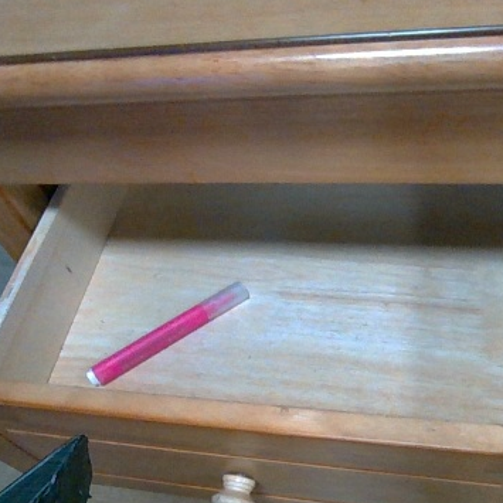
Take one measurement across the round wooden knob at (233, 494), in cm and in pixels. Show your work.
Actual size ≈ 1.9 cm
Edge pixels: (214, 494), (250, 494)
Size in the image = 250 - 214 = 36 px
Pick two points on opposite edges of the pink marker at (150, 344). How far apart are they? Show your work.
Actual size ≈ 12.8 cm
Edge pixels: (91, 380), (243, 288)
Size in the image = √((243 - 91)² + (380 - 288)²) = 178 px
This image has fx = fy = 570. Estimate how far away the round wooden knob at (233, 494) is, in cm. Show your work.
Distance from the camera = focal length · actual size / size in the image = 570 · 1.9 / 36 = 30.1 cm
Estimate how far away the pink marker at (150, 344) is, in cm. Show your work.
Distance from the camera = focal length · actual size / size in the image = 570 · 12.8 / 178 = 41.0 cm
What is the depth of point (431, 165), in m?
0.295
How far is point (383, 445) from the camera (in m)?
0.240
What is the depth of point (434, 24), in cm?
23.7
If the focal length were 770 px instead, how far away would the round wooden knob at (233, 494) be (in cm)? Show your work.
Distance from the camera = focal length · actual size / size in the image = 770 · 1.9 / 36 = 40.6 cm
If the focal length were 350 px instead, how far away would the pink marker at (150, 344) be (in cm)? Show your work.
Distance from the camera = focal length · actual size / size in the image = 350 · 12.8 / 178 = 25.2 cm
